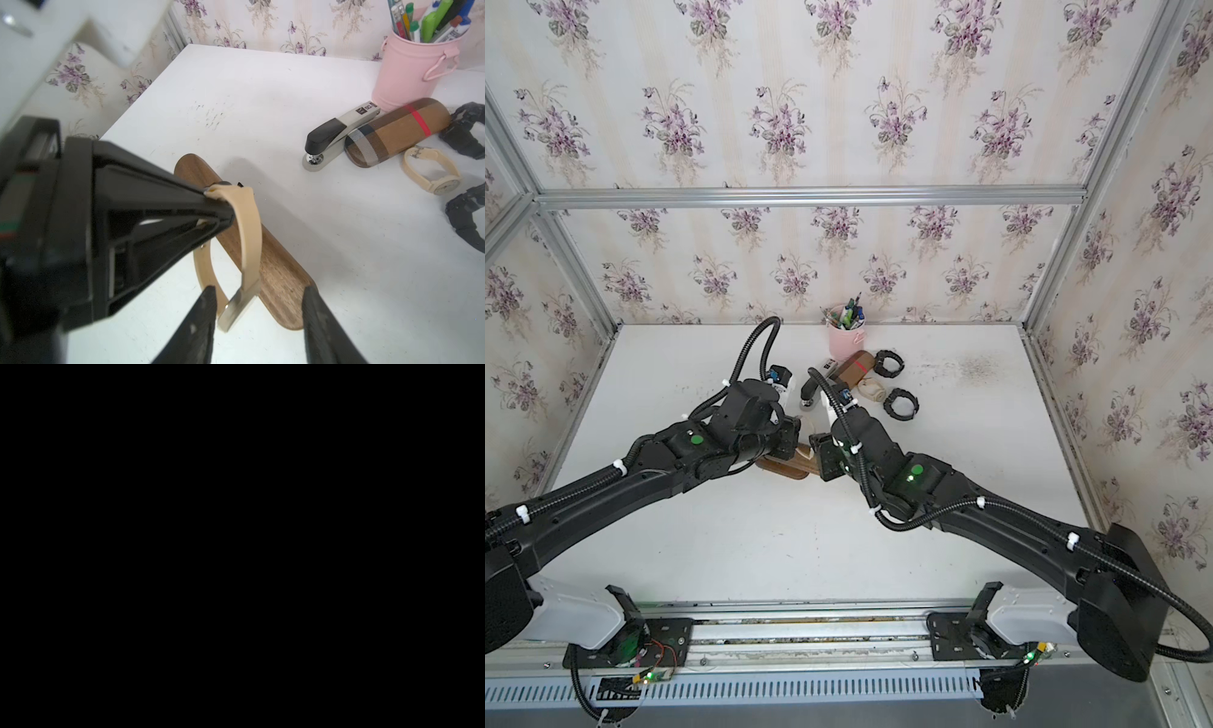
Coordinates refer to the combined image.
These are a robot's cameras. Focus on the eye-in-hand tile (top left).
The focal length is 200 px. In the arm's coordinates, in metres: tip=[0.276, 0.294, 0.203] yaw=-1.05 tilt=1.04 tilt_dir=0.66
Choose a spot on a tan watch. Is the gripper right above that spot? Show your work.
Tan watch: pixel (251, 226)
Going straight down, the gripper lands at: (284, 308)
Error right in the image ~ -0.001 m
Error up in the image ~ 0.030 m
Image right, in the arm's axes = (cos(yaw), sin(yaw)) = (cos(-1.05), sin(-1.05)) = (0.498, -0.867)
Image up, in the arm's axes = (-sin(yaw), cos(yaw)) = (0.867, 0.498)
Move = error right * image right + error up * image up = -0.001 * (0.498, -0.867) + 0.030 * (0.867, 0.498) = (0.026, 0.016) m
New position = tip + move = (0.276, 0.294) + (0.026, 0.016) = (0.302, 0.310) m
Distance to move = sqrt(0.026**2 + 0.016**2) = 0.031 m
Lined up (within 0.02 m)? 0.031 >= 0.02, so no
